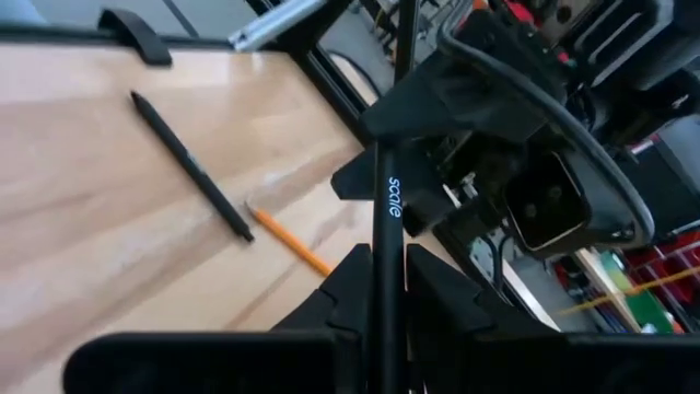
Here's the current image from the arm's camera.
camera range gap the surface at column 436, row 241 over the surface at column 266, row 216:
8.2 in
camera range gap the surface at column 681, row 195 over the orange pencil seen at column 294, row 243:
131.0 in
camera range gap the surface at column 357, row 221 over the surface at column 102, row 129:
6.1 in
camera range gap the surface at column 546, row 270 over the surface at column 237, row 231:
147.2 in
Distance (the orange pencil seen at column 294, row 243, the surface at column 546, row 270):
173.9 in
